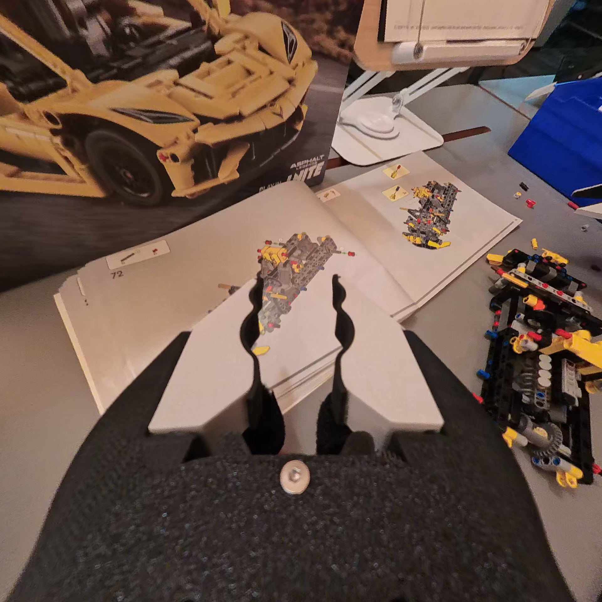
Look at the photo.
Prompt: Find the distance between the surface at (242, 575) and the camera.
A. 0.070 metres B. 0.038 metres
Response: B

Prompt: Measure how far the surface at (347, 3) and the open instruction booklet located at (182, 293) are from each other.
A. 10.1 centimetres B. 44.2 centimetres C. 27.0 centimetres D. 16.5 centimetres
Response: C

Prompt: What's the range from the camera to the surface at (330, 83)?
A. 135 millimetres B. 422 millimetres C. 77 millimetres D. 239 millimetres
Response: D

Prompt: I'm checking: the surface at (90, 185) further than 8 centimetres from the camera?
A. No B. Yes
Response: B

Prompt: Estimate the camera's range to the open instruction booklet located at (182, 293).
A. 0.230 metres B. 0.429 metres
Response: A

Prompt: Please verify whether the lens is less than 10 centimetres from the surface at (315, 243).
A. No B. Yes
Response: A

